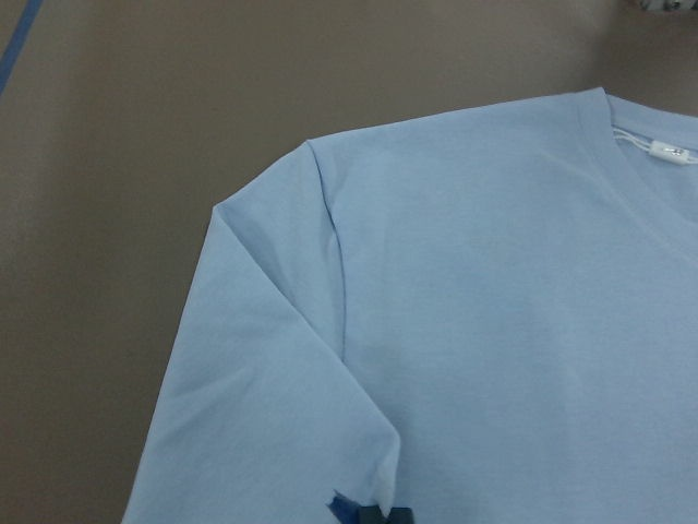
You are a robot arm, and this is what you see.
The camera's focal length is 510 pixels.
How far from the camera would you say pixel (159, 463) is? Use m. 0.198
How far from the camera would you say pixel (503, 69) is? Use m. 0.286
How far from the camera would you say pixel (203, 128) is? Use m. 0.263
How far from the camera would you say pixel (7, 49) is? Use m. 0.282
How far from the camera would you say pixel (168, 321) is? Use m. 0.218
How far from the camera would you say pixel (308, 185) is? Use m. 0.254
